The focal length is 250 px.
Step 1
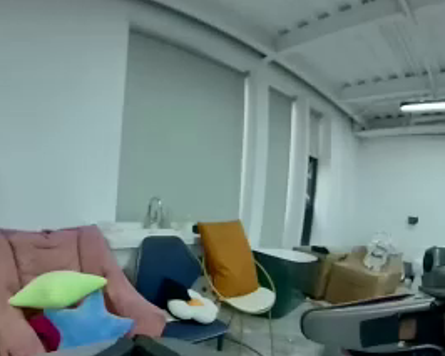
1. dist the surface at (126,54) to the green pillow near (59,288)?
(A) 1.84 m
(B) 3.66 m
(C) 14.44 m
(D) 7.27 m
(A)
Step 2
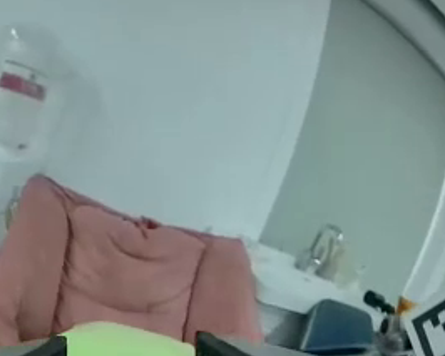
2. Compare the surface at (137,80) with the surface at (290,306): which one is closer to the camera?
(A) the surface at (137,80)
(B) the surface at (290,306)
(B)
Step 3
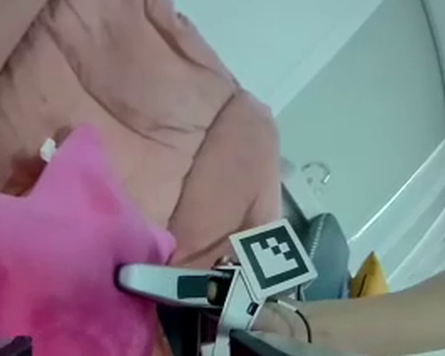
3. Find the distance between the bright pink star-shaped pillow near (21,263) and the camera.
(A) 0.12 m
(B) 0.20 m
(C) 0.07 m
(A)
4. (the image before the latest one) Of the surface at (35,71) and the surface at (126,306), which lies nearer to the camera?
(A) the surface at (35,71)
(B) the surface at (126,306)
(B)
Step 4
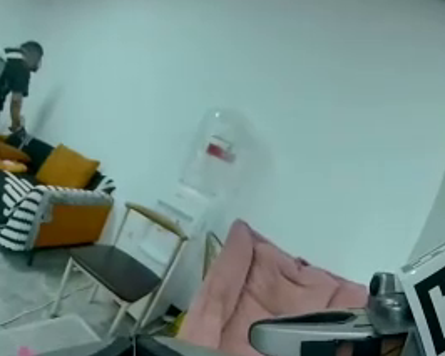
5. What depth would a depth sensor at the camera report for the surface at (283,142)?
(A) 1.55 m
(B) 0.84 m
(A)
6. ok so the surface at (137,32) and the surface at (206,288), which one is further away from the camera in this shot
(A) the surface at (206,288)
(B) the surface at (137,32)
(B)
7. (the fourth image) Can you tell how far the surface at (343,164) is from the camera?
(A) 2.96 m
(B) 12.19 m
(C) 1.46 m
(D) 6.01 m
(C)
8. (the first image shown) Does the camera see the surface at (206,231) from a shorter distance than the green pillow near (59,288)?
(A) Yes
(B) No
(B)
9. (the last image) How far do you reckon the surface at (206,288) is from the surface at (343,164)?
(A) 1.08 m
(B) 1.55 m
(A)
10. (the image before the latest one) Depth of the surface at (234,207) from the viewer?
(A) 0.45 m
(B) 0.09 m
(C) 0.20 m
(A)
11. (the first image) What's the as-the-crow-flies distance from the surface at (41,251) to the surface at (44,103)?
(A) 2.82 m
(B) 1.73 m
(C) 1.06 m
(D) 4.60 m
(C)
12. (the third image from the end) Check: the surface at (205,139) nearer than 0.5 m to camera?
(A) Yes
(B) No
(B)
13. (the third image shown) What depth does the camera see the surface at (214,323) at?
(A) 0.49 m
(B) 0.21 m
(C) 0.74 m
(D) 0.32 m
(B)
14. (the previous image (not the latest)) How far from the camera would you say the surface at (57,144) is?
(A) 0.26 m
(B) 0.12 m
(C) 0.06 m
(A)
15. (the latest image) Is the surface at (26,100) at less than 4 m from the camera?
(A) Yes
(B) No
(A)
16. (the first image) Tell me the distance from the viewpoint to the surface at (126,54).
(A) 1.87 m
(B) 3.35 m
(A)
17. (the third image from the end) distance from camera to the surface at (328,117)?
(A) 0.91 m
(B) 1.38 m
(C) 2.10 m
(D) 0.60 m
(B)
